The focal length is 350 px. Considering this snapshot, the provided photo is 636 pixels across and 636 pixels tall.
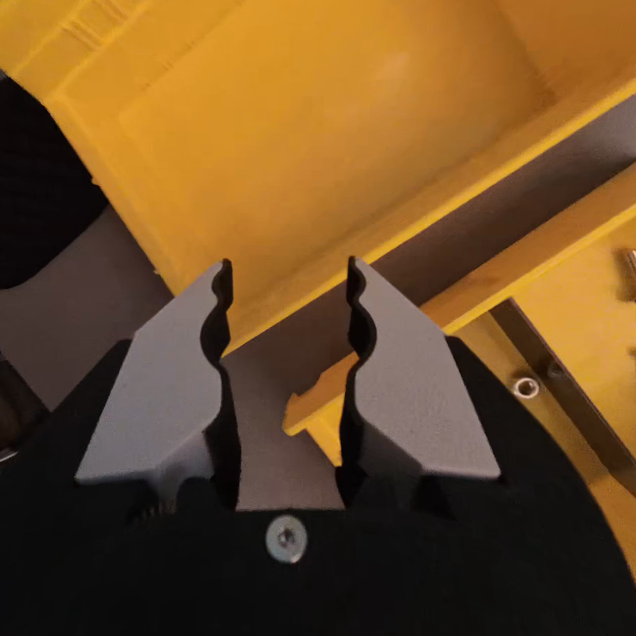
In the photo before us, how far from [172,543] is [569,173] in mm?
301

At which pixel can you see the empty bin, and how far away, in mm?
(327,97), 246 mm

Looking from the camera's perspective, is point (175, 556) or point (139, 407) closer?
point (175, 556)

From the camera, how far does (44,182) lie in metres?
0.26

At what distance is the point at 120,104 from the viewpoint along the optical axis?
24.8 cm

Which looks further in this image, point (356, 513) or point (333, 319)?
point (333, 319)

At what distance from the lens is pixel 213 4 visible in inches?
8.76

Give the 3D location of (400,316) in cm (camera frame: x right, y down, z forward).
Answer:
(2.2, -0.1, 10.3)

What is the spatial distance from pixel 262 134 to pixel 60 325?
0.810 feet

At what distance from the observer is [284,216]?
0.27 m

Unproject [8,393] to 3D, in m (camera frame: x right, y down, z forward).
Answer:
(-0.306, 0.072, 0.331)

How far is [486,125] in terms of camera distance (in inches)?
9.57

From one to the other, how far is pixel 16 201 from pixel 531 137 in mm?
365

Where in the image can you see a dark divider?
(583, 418)

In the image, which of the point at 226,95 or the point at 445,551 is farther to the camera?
the point at 226,95

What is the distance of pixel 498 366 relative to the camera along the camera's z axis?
28.2cm

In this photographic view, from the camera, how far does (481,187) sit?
161 millimetres

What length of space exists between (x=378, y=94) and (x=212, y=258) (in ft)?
0.57

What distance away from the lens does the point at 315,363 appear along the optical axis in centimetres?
29.5
